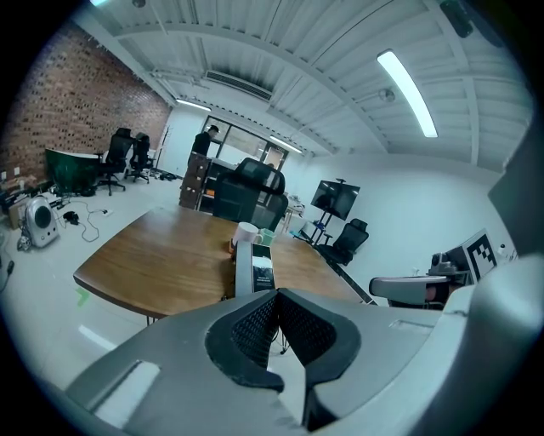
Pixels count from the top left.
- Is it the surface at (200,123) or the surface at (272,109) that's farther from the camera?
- the surface at (200,123)
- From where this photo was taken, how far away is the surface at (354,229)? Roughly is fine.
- 7 ft
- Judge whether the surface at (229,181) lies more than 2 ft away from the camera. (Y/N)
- Y
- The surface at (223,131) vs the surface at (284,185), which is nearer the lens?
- the surface at (284,185)
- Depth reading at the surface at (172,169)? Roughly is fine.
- 11 ft
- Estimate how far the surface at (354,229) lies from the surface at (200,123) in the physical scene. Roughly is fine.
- 17 ft
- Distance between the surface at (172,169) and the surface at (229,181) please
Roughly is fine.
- 14 ft
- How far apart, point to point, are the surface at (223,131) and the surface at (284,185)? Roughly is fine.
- 14 ft
